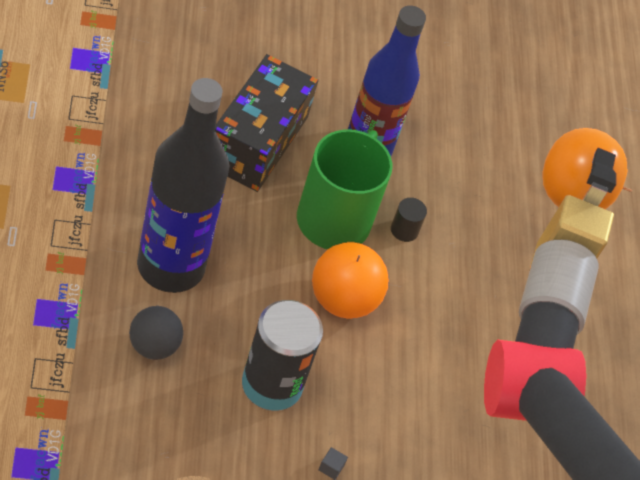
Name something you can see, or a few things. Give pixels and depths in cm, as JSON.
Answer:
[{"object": "block", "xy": [333, 463], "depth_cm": 172.1}, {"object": "ball", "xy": [156, 332], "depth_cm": 173.3}]

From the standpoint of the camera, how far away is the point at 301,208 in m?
1.891

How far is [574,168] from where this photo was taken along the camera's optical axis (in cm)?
155.2

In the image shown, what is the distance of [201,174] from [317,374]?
0.274 metres

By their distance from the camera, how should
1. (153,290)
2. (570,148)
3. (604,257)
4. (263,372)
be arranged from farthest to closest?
(604,257)
(153,290)
(263,372)
(570,148)

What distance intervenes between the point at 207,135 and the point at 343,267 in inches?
9.62

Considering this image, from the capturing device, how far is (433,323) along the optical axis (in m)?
1.868

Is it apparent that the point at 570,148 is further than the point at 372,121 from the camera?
No

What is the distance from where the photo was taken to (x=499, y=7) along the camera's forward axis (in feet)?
7.115

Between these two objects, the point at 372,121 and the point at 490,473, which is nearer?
the point at 490,473

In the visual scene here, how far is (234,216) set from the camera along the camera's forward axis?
1.901 metres

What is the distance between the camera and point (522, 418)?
1424 millimetres

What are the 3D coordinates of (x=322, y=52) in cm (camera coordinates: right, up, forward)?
(0.3, 23.1, 206.8)

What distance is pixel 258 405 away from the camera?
1.760m

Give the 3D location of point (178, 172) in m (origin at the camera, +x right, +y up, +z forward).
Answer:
(-0.141, 0.067, 1.668)

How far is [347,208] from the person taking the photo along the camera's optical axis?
1.833 m

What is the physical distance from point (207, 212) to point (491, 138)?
1.530ft

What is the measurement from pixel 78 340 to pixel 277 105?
1.182ft
